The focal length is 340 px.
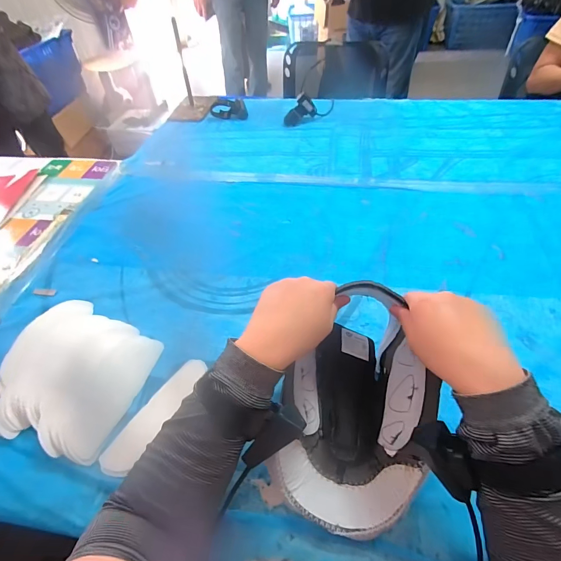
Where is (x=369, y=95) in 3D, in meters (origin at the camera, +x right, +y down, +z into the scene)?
(0.432, -0.894, 1.655)

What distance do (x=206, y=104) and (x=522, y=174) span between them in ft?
3.212

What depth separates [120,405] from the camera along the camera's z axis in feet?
1.586

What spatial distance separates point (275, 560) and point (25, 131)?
202.5cm

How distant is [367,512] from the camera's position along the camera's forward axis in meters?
0.367

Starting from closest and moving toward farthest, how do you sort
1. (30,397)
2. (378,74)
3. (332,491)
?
(332,491) → (30,397) → (378,74)

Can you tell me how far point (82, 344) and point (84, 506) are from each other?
0.719 ft

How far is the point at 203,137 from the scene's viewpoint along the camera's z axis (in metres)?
1.068

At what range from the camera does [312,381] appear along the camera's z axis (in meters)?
0.423

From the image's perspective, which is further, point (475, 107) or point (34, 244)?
point (475, 107)

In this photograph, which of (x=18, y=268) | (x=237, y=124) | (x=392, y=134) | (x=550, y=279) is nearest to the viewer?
(x=550, y=279)

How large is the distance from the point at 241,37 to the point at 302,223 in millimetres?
2230

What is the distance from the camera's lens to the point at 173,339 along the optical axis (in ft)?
1.859

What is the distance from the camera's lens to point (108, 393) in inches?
19.13

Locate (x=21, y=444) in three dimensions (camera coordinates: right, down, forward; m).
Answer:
(-0.349, 0.220, 0.460)

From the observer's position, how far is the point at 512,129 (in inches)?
35.85

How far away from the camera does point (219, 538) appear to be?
0.371 m

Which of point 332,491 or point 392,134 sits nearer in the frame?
point 332,491

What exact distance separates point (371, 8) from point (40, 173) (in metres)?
1.715

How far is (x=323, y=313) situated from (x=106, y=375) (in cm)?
34.5

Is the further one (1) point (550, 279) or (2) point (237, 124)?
(2) point (237, 124)

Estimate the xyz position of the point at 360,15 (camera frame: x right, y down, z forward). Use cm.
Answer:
(41.2, -136.4, 176.0)

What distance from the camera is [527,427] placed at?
0.263 m
